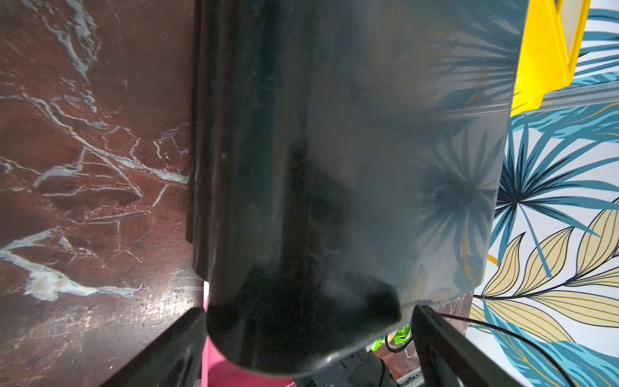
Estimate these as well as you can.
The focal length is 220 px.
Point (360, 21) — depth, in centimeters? 7 centimeters
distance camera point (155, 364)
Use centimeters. 6 centimeters
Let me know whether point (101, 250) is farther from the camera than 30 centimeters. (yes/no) no
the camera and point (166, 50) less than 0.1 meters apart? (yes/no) no
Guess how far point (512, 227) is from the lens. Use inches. 26 inches
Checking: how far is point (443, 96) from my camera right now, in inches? 4 inches
